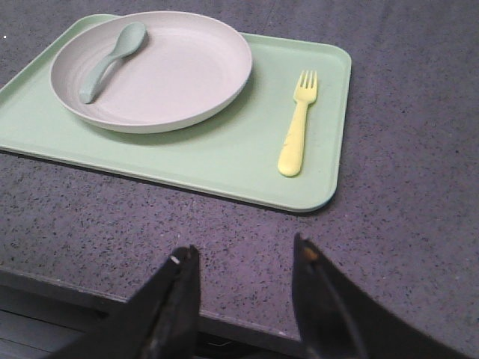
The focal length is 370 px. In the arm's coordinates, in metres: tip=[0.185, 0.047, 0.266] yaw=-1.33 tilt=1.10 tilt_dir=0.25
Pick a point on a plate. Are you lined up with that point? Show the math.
Plate: pixel (190, 67)
Where the gripper would land if lowered vertically: below the picture
Gap right in the picture ~ -0.065 m
Gap up in the picture ~ 0.348 m
Picture right, in the arm's axes = (cos(yaw), sin(yaw)) = (cos(-1.33), sin(-1.33)) = (0.238, -0.971)
Picture up, in the arm's axes = (-sin(yaw), cos(yaw)) = (0.971, 0.238)
Move = gap right * picture right + gap up * picture up = -0.065 * (0.238, -0.971) + 0.348 * (0.971, 0.238) = (0.322, 0.146) m
Goal = tip + move = (0.185, 0.047) + (0.322, 0.146) = (0.507, 0.193) m
Length of the move = sqrt(0.322**2 + 0.146**2) = 0.354 m
Lined up (within 0.02 m)? 0.354 >= 0.02, so no
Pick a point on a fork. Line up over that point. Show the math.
Fork: pixel (290, 162)
Where the gripper would land if lowered vertically: below the picture
Gap right in the picture ~ 0.042 m
Gap up in the picture ~ 0.184 m
Picture right, in the arm's axes = (cos(yaw), sin(yaw)) = (cos(-1.33), sin(-1.33)) = (0.238, -0.971)
Picture up, in the arm's axes = (-sin(yaw), cos(yaw)) = (0.971, 0.238)
Move = gap right * picture right + gap up * picture up = 0.042 * (0.238, -0.971) + 0.184 * (0.971, 0.238) = (0.189, 0.003) m
Goal = tip + move = (0.185, 0.047) + (0.189, 0.003) = (0.374, 0.050) m
Length of the move = sqrt(0.189**2 + 0.003**2) = 0.189 m
Lined up before moving (within 0.02 m)? 0.189 >= 0.02, so no
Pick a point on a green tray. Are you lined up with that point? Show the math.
Green tray: pixel (223, 156)
Where the gripper would land if lowered vertically: below the picture
Gap right in the picture ~ -0.022 m
Gap up in the picture ~ 0.200 m
Picture right, in the arm's axes = (cos(yaw), sin(yaw)) = (cos(-1.33), sin(-1.33)) = (0.238, -0.971)
Picture up, in the arm's axes = (-sin(yaw), cos(yaw)) = (0.971, 0.238)
Move = gap right * picture right + gap up * picture up = -0.022 * (0.238, -0.971) + 0.200 * (0.971, 0.238) = (0.189, 0.069) m
Goal = tip + move = (0.185, 0.047) + (0.189, 0.069) = (0.374, 0.116) m
Length of the move = sqrt(0.189**2 + 0.069**2) = 0.201 m
Lined up (within 0.02 m)? 0.201 >= 0.02, so no
